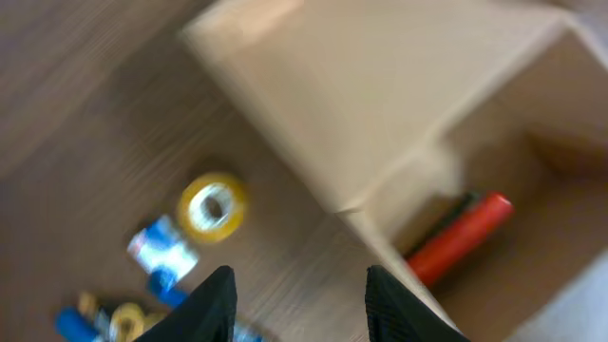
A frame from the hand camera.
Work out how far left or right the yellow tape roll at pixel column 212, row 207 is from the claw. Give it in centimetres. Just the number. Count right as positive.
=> -8.1
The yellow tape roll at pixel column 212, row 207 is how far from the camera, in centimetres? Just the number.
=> 27.1
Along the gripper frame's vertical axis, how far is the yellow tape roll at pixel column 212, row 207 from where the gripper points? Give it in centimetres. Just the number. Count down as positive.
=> 7.5
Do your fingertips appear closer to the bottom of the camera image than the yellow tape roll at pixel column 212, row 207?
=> yes
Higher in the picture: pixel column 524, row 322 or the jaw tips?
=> the jaw tips
